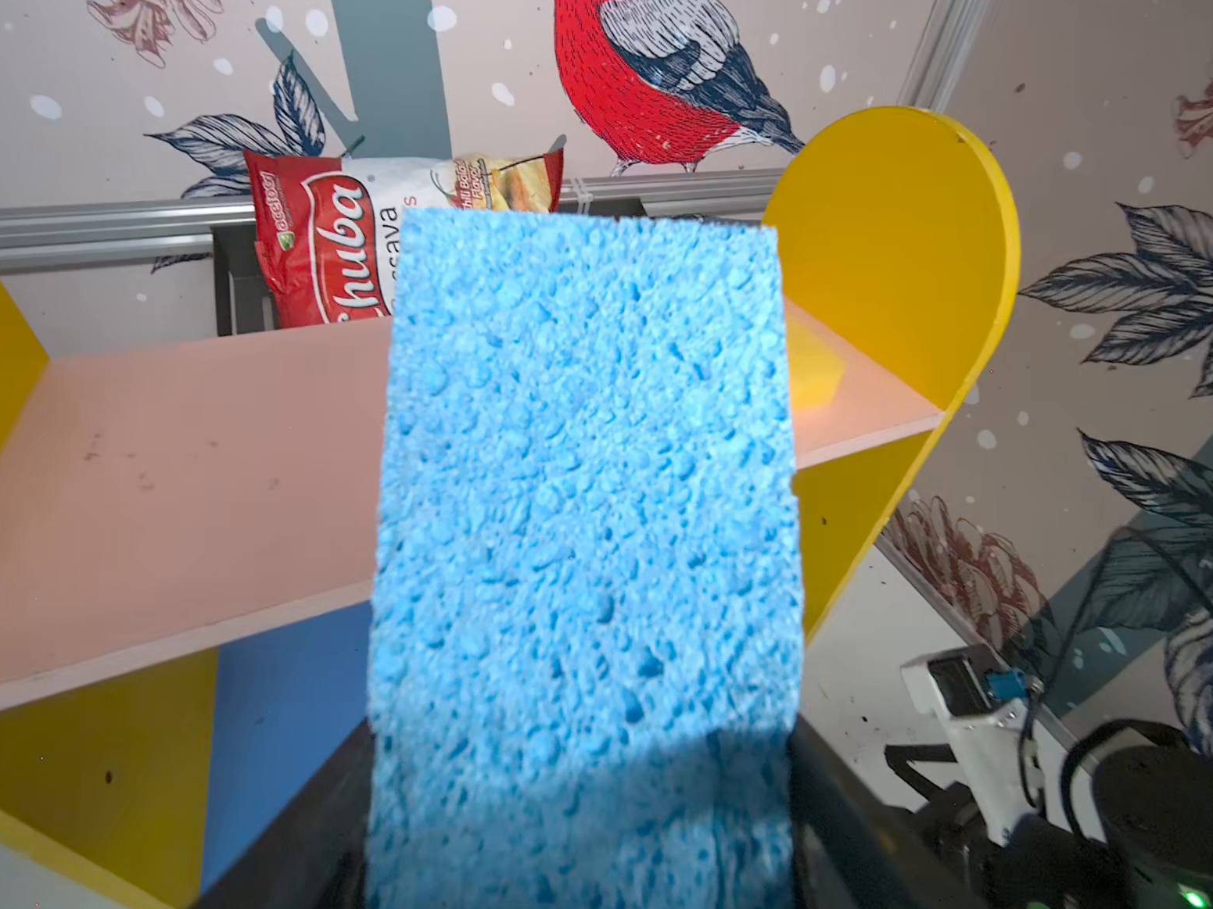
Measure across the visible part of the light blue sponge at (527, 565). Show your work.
Actual span ≈ 7.0 cm
Edge pixels: (378, 560), (800, 575)
Apparent span = √((800 - 378)² + (575 - 560)²) = 422 px
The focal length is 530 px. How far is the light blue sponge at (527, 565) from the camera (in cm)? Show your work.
Distance = focal length · actual span / apparent span = 530 · 7.0 / 422 = 8.8 cm
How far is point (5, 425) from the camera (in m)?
0.253
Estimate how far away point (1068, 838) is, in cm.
28.2
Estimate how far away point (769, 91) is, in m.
0.610
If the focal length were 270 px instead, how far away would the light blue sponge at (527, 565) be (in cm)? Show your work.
Distance = focal length · actual span / apparent span = 270 · 7.0 / 422 = 4.5 cm
